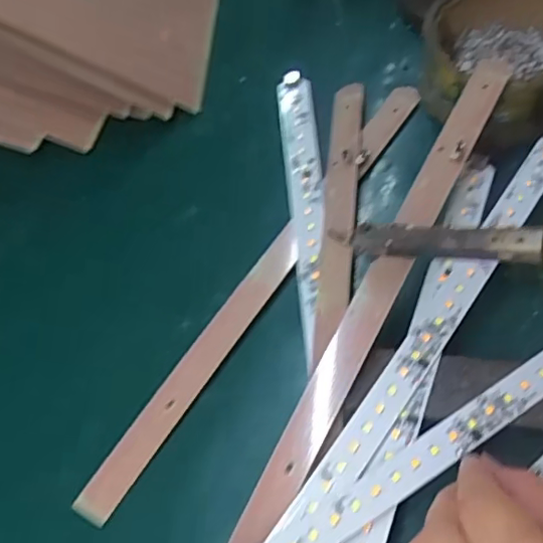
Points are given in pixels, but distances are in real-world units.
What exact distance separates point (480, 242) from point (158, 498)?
0.598 ft

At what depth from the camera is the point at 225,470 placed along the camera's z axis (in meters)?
0.278

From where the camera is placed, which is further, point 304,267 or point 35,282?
point 35,282

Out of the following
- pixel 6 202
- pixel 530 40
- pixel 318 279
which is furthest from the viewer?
pixel 6 202

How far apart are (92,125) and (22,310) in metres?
0.123

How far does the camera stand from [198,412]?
295 millimetres

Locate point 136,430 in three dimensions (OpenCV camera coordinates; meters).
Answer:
(-0.061, 0.077, 0.297)

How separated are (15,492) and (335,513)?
15.0cm

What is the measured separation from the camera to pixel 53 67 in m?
0.369

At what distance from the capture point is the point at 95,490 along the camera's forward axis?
0.942 feet

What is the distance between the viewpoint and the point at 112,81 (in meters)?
0.379

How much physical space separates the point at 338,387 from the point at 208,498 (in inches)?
3.04

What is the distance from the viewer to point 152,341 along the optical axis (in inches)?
12.72

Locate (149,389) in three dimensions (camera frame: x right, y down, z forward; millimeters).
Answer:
(-57, 60, 308)

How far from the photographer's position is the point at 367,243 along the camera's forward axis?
0.256m

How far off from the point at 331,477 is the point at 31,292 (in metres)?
0.194

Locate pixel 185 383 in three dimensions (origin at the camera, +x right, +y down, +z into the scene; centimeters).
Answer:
(-3.9, 5.6, 30.2)

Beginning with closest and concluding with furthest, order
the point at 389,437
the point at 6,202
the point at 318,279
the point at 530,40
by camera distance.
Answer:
the point at 389,437, the point at 318,279, the point at 530,40, the point at 6,202

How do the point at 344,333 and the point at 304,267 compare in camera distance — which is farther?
the point at 304,267

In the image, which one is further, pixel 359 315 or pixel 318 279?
pixel 318 279

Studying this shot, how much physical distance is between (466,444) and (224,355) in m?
0.127

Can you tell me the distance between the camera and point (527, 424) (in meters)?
0.237

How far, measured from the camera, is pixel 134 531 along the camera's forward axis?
0.894 ft
